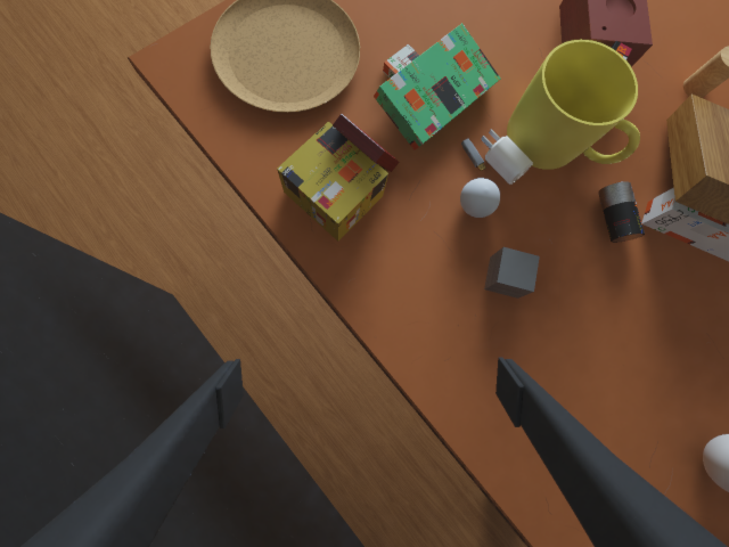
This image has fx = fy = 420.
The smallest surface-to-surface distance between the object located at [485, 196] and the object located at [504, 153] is 2.6 centimeters.
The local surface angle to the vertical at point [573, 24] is 0 deg.
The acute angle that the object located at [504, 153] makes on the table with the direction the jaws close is 50 deg.
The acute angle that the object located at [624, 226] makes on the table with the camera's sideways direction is 84 deg.
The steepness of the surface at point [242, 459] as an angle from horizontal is 90 deg.
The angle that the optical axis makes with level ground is 76 deg.
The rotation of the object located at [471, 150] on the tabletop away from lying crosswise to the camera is 61 deg.
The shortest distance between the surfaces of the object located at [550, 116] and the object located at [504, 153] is 0.9 centimeters.
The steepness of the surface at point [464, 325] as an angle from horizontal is 0 deg.
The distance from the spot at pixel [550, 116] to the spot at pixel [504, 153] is 6.0 centimeters.
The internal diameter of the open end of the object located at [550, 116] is 9.3 centimeters.
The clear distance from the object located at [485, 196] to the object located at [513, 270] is 4.2 centimeters.
